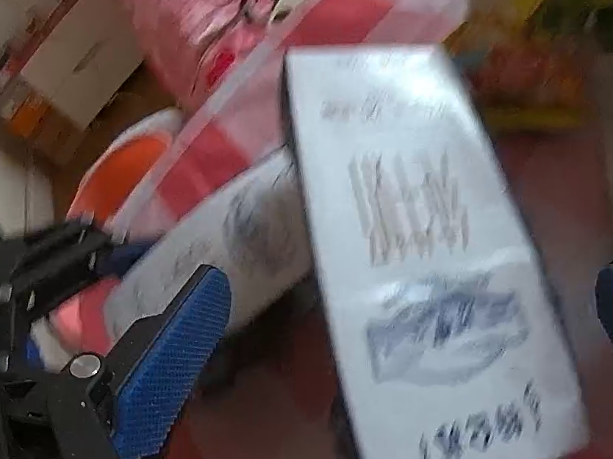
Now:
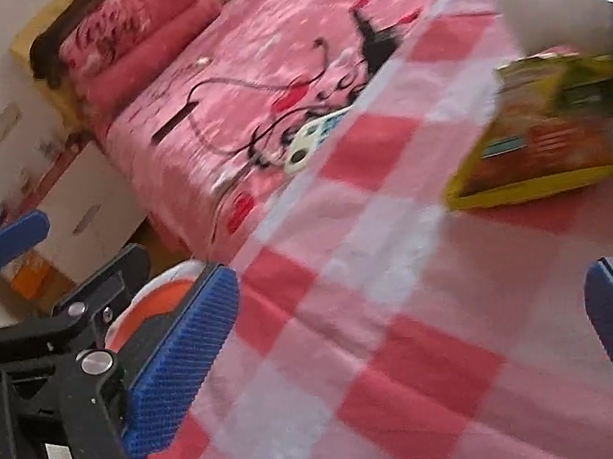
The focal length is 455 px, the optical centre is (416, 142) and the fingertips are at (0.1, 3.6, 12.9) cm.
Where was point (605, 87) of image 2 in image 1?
[606, 15]
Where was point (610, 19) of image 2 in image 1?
out of view
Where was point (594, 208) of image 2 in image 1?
[552, 160]
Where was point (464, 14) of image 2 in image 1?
out of view
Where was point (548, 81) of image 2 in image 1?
out of view
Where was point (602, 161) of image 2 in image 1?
[570, 105]
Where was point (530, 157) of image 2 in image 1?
[487, 81]
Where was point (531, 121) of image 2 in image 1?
[497, 38]
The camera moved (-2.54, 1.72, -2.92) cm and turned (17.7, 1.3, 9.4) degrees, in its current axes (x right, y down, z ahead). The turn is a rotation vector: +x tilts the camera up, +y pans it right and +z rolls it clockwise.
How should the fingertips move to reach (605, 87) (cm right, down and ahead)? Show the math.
In image 1: (606, 15)
Lens distortion: too large to triangulate
Depth by eye ≈ 20.1 cm
Right of the camera ≈ 8.9 cm
Down from the camera ≈ -2.6 cm
Offset = (right, down, depth) - fingertips = (8.9, -2.6, 20.1) - (0.1, 3.6, 12.9) = (8.8, -6.2, 7.2) cm
Is that point where the fingertips would close? no
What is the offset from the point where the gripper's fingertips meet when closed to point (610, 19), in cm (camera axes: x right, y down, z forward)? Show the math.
In image 1: out of view, so can't triangulate
Depth by eye ≈ 18.2 cm
Right of the camera ≈ 8.5 cm
Down from the camera ≈ -5.4 cm
Offset = (right, down, depth) - fingertips = (8.5, -5.4, 18.2) - (0.1, 3.6, 12.9) = (8.4, -9.0, 5.3) cm
Is that point where the fingertips would close? no
